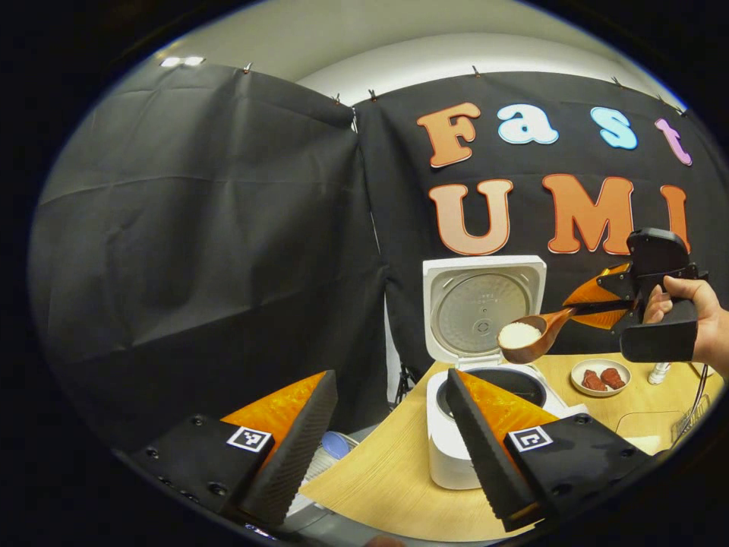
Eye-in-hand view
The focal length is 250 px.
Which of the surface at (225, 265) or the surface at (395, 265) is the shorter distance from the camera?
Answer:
the surface at (225, 265)
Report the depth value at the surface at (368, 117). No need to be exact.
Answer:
1053 mm
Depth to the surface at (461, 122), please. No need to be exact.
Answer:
771 mm
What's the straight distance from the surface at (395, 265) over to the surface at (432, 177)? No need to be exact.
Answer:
475 mm
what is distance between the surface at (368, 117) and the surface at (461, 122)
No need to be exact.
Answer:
528 mm
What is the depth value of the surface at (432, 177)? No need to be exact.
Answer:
906 mm
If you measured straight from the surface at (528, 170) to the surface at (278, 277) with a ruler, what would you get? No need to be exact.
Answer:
929 mm
